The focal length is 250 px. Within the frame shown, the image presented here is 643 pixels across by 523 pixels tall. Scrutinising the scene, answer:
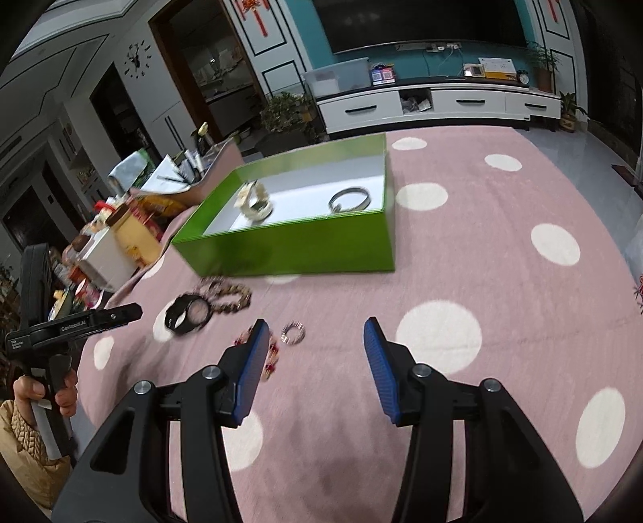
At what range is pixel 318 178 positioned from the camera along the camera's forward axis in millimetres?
400

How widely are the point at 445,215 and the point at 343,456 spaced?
0.271 metres

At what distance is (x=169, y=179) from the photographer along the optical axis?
0.457m

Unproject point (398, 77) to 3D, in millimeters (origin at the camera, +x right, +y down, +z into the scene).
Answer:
(649, -1486, 1512)

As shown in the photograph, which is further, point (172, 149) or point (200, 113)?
point (172, 149)

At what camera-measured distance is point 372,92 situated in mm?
1415

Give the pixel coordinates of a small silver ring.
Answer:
(292, 333)

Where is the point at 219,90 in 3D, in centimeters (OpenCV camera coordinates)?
(-162.3, -282.1, 313.3)

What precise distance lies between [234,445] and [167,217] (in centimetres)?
54.2

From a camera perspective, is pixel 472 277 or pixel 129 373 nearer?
pixel 472 277

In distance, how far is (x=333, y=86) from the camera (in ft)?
4.819

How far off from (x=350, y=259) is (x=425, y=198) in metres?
0.152

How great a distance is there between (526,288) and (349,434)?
19.9 cm

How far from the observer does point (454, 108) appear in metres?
1.325

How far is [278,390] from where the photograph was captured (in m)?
0.188

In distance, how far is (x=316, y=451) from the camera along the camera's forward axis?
14.3cm

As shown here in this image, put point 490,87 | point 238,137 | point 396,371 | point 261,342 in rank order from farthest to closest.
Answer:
point 238,137
point 490,87
point 261,342
point 396,371

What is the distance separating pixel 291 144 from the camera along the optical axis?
5.552 feet
